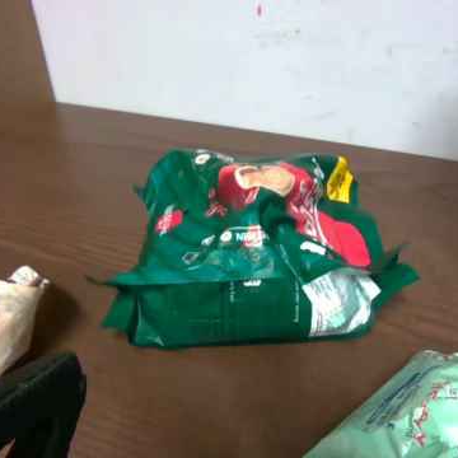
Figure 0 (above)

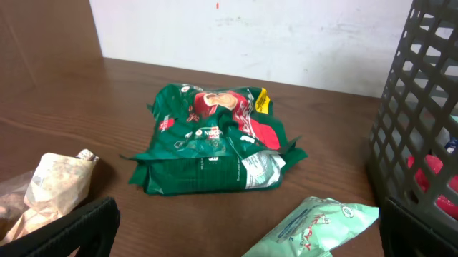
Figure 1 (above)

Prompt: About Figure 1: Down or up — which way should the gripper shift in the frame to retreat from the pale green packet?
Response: up

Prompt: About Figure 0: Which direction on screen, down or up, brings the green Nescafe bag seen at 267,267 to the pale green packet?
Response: down

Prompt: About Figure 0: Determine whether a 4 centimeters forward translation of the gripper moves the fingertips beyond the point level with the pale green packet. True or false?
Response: false

